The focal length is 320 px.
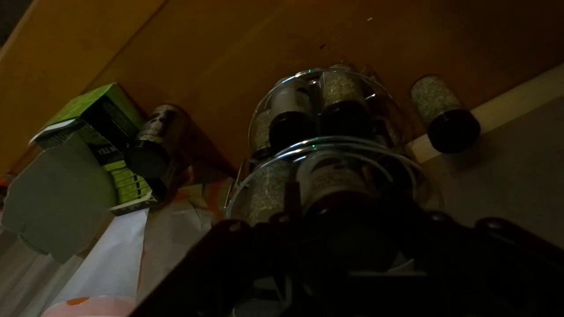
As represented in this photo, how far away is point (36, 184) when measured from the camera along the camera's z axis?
1.079 ft

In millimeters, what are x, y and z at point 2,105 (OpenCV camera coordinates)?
(-365, -71, 420)

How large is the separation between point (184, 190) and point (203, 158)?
0.194ft

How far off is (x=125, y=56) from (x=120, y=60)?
10 mm

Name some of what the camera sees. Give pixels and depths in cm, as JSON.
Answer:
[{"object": "loose jar", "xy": [153, 140], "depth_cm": 33.7}]

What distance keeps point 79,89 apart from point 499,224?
0.45 m

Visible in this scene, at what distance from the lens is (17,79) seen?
394 millimetres

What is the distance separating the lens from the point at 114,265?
419 mm

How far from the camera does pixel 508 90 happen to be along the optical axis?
1.212ft

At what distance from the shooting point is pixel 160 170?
34.3cm

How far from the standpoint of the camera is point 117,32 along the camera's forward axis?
13.78 inches

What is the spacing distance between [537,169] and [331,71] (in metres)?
0.22

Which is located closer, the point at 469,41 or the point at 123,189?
the point at 469,41

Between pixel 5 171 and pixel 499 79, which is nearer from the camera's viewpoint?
pixel 499 79

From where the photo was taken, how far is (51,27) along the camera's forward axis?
351 millimetres

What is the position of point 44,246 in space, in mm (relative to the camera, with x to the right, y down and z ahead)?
(-233, 83, 314)

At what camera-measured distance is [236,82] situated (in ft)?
1.25

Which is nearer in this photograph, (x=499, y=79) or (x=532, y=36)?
(x=532, y=36)
